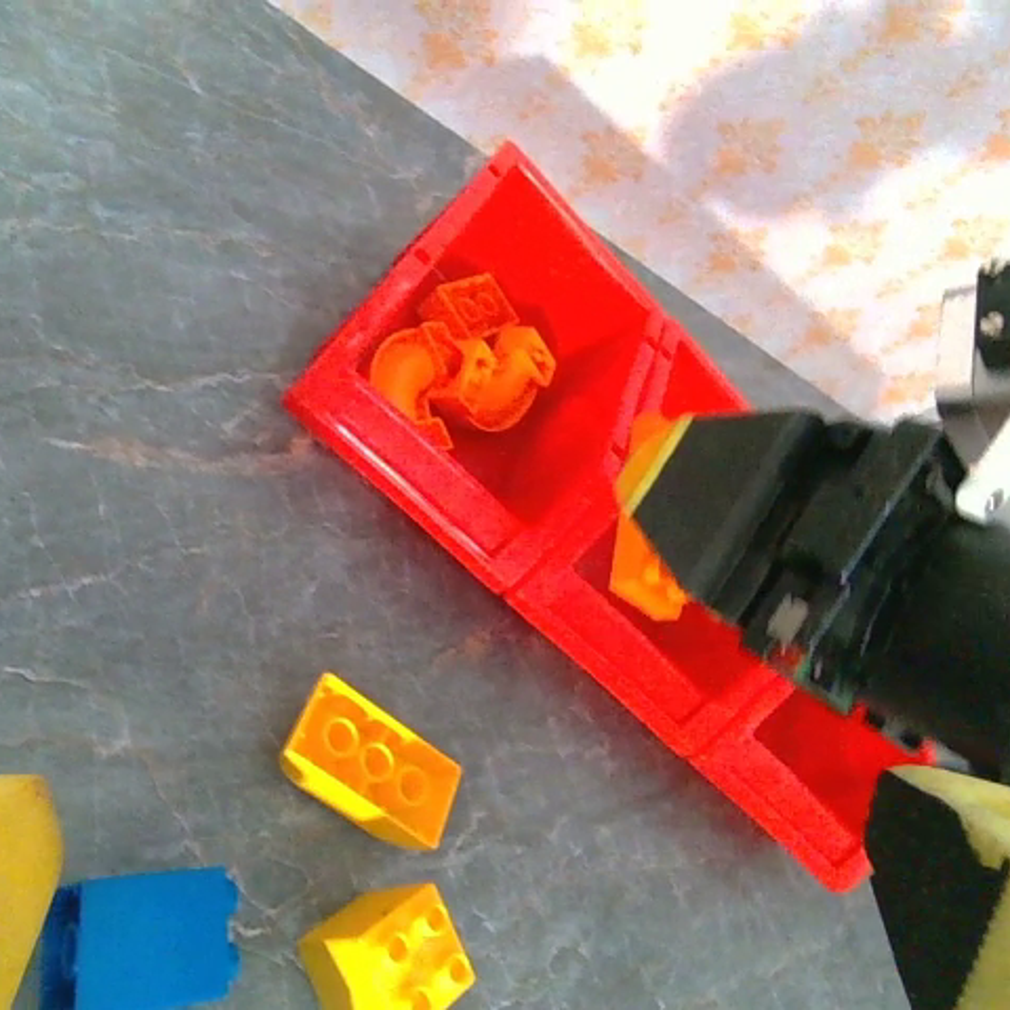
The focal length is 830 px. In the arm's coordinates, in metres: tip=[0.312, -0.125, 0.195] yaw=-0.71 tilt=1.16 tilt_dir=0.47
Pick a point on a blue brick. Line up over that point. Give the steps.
Blue brick: pixel (142, 937)
Spot straight below the gripper: (3, 928)
Error right in the picture ≈ 0.025 m
Error up in the picture ≈ -0.003 m
Picture right, in the arm's axes = (cos(yaw), sin(yaw)) = (cos(-0.71), sin(-0.71)) = (0.758, -0.652)
Picture up, in the arm's axes = (-sin(yaw), cos(yaw)) = (0.652, 0.758)
Move = error right × picture right + error up × picture up = 0.025 × (0.758, -0.652) + (-0.003) × (0.652, 0.758) = (0.017, -0.019) m
Goal = tip + move = (0.312, -0.125) + (0.017, -0.019) = (0.329, -0.144) m
Distance to move = √(0.017² + (-0.019)²) = 0.025 m
Lined up before moving (within 0.02 m)? 0.025 ≥ 0.02, so no
